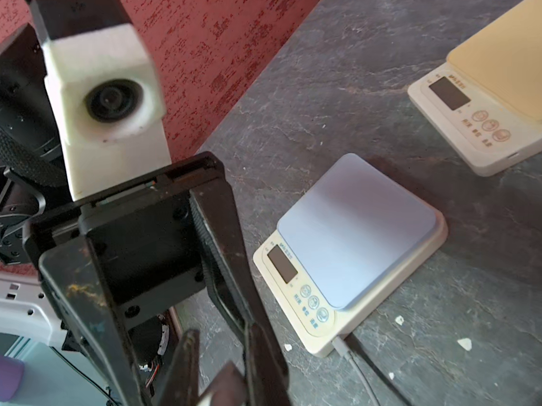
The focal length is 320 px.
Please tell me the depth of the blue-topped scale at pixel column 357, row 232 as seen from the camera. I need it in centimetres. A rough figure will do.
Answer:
35
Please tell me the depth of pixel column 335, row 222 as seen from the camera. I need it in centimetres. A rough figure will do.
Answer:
37
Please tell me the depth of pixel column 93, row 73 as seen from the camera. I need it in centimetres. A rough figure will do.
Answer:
9
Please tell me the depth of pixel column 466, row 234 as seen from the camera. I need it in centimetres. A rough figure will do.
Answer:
34
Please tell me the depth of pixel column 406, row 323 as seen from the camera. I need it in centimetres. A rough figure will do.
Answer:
33
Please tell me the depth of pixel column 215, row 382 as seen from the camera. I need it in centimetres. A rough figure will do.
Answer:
8
